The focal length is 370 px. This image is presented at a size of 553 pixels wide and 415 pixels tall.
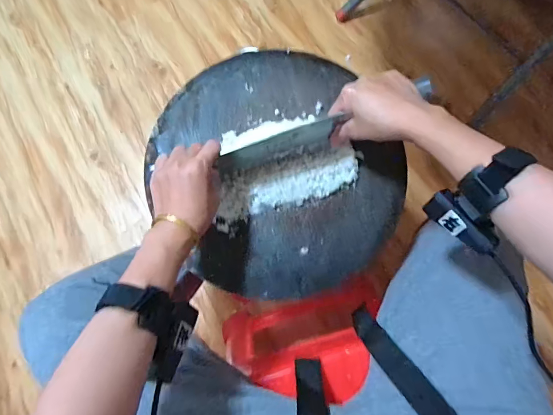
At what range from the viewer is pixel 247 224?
0.483 m

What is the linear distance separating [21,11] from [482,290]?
1450 mm

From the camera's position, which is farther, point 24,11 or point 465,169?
point 24,11

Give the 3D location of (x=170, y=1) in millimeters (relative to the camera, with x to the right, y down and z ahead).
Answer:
(-344, -668, 1123)

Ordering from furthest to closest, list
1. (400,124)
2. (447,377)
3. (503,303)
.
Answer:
(503,303) > (447,377) > (400,124)

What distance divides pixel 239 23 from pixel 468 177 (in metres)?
0.990

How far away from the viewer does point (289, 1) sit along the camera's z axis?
1.110 metres

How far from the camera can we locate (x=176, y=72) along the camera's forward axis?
1075 millimetres

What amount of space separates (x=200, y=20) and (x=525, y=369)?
1141 millimetres

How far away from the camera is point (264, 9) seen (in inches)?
43.53

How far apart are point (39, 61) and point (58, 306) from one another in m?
0.988

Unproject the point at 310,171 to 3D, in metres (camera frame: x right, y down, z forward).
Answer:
(0.044, -0.050, 0.485)

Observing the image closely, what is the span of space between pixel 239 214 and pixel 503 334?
326 millimetres

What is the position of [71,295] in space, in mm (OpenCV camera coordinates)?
(-232, 97, 426)

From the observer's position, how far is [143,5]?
3.666ft

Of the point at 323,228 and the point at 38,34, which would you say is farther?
the point at 38,34

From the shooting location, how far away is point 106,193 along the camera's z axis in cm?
99.6

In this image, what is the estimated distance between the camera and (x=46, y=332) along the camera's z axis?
403mm

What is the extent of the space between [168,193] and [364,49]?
0.920 meters

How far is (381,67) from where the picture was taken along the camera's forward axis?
1071 mm

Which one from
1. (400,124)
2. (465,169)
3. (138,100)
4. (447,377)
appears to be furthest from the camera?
(138,100)

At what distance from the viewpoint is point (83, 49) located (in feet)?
3.570

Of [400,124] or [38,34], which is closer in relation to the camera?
[400,124]
